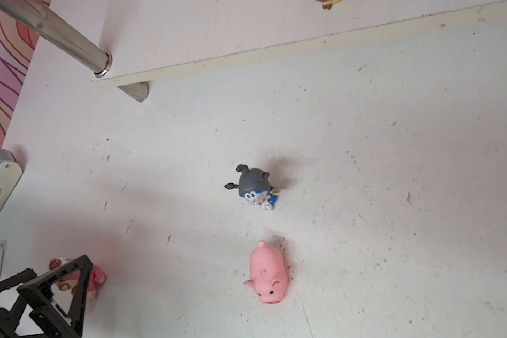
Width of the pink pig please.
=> That'd be about 3.4 cm.
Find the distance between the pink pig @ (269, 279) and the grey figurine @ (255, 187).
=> 7.6 cm or so.
